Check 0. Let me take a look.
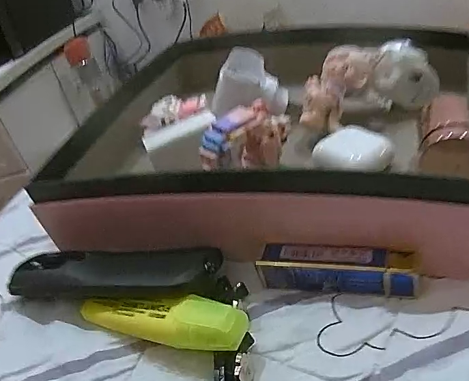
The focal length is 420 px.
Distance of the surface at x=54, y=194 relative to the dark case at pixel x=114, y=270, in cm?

6.9 cm

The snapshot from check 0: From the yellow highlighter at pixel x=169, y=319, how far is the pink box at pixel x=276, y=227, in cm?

6.7 cm

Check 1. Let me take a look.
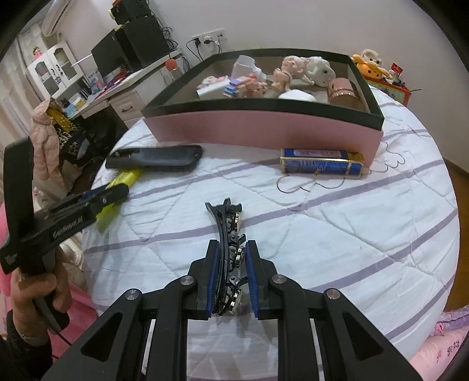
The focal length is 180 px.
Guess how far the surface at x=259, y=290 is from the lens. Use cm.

7.2 cm

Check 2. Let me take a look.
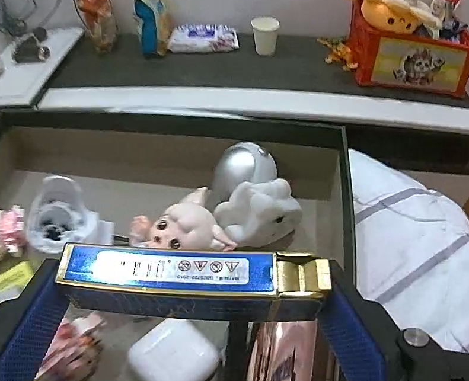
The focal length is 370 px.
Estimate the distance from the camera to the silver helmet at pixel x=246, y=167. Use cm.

22.8 cm

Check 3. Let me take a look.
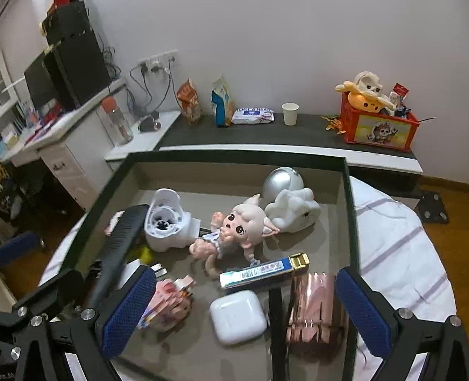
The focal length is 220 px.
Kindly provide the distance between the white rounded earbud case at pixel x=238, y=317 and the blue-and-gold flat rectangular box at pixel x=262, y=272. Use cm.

4.5 cm

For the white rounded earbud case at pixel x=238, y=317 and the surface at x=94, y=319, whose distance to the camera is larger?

the white rounded earbud case at pixel x=238, y=317

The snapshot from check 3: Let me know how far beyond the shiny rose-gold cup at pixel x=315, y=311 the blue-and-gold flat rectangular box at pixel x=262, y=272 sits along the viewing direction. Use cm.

5.0 cm

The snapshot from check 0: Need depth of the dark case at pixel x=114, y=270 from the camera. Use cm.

21.5 cm

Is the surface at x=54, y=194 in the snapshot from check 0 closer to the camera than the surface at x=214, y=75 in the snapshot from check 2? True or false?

true

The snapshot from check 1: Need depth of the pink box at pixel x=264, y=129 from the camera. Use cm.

16.4 cm

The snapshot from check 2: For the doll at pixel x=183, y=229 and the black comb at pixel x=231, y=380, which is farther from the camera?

the doll

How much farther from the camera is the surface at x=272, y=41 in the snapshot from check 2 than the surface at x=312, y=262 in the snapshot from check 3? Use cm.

73.0 cm

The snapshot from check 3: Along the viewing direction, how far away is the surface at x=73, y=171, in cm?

82.3 cm

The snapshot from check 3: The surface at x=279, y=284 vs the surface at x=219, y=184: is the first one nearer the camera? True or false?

true

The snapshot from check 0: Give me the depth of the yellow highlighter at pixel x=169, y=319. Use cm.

18.3 cm

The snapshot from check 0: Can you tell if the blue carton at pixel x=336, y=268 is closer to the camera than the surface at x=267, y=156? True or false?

true

